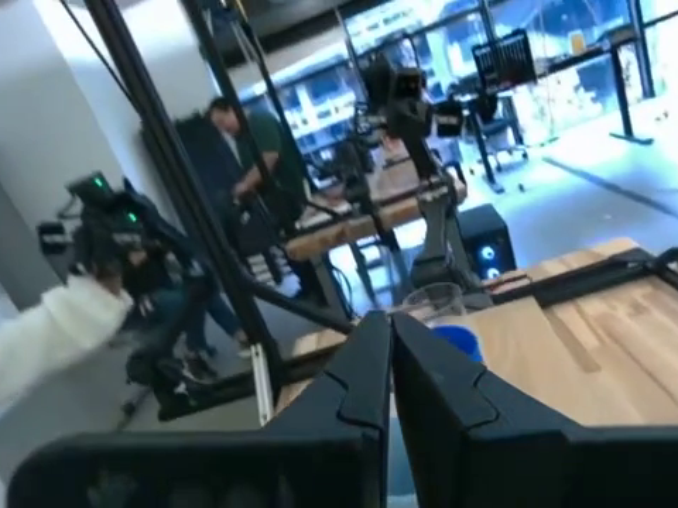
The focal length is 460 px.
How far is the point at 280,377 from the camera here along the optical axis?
0.920 metres

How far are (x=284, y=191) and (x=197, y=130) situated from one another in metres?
1.414

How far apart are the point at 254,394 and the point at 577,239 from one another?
8.845ft

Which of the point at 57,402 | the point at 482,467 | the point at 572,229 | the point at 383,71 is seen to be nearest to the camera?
the point at 482,467

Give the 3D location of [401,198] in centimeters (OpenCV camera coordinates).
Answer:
(26.4, -23.4, 192.2)

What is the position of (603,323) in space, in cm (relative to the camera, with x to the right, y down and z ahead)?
(43.2, 11.4, 73.0)

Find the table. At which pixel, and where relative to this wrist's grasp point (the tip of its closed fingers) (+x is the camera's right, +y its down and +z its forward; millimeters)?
(386,215), offset (178, -176, 1753)

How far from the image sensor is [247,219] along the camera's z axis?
2241mm

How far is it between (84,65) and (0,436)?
9.656ft

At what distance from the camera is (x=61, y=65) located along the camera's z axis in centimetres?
370.0

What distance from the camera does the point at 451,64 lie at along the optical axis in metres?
4.462

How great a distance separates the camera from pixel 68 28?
12.496 ft

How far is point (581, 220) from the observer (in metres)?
3.173

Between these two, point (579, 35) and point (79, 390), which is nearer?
point (79, 390)

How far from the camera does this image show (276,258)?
2148 mm

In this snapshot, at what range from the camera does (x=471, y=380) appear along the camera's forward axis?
72mm

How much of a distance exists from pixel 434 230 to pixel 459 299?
0.476ft

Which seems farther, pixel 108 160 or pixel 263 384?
pixel 108 160
